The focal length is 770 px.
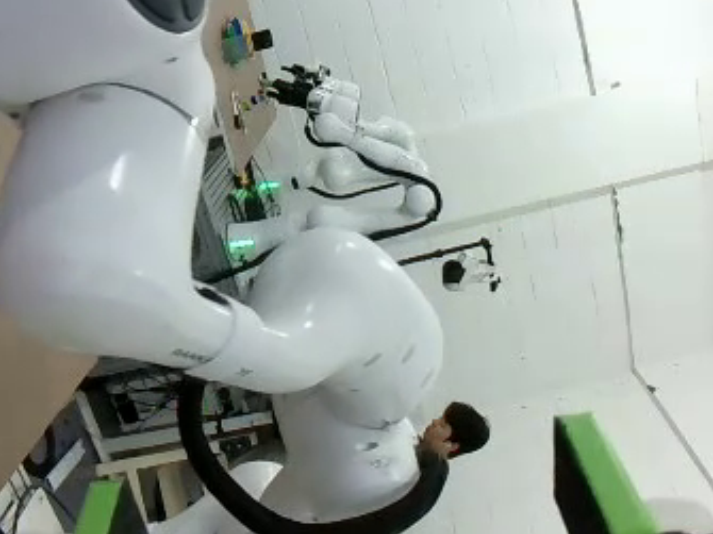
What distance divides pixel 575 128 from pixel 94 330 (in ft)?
12.028

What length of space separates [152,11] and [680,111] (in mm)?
3842

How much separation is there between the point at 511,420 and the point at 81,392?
7.178 ft

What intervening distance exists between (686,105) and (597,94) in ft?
1.590

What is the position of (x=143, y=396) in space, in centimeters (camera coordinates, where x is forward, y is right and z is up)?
(299.0, -84.9, -52.4)

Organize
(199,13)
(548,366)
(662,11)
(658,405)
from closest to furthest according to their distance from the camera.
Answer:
(199,13) < (662,11) < (658,405) < (548,366)

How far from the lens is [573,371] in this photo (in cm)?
418.7

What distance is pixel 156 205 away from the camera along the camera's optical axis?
34.9 cm

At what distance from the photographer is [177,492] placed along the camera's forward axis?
9.919 ft

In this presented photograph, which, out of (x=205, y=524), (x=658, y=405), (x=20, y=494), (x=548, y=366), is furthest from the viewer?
(x=548, y=366)

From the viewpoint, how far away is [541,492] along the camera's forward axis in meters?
3.269

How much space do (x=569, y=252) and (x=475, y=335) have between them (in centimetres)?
67.3

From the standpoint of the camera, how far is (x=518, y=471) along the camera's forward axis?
348.5 centimetres

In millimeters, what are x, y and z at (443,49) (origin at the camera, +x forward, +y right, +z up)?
(3639, 429, 1051)

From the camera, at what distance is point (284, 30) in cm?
364.6

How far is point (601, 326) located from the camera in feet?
13.410

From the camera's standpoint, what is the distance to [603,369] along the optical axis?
4172mm

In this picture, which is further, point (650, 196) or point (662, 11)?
point (650, 196)

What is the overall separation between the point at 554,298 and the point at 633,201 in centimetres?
67.0

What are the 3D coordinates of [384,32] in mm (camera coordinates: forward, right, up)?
(3625, 139, 1132)

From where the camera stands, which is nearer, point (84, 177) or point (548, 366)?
point (84, 177)

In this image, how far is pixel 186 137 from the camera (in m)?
0.368

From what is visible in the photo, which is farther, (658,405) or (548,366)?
(548,366)
